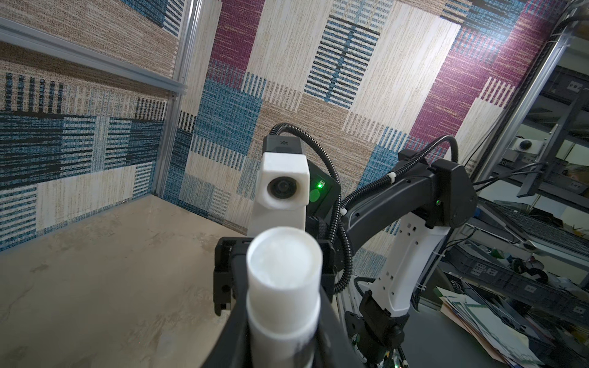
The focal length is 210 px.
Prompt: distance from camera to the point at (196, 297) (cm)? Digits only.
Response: 45.4

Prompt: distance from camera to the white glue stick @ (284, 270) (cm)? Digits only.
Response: 6.2

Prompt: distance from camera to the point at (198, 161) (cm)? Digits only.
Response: 77.7

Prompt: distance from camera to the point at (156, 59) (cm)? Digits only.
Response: 61.4

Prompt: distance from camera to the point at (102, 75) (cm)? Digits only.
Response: 49.1

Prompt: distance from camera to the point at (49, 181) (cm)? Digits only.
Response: 45.8

